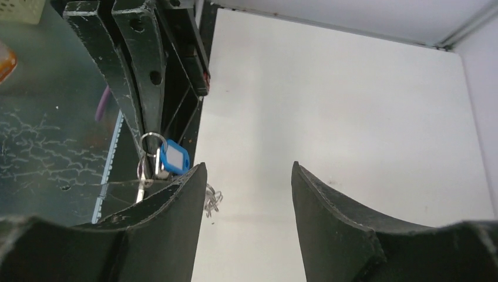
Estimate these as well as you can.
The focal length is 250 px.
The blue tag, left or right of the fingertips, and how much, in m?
Should be 0.057 metres left.

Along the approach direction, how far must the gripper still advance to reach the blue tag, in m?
0.031 metres from the fingertips.

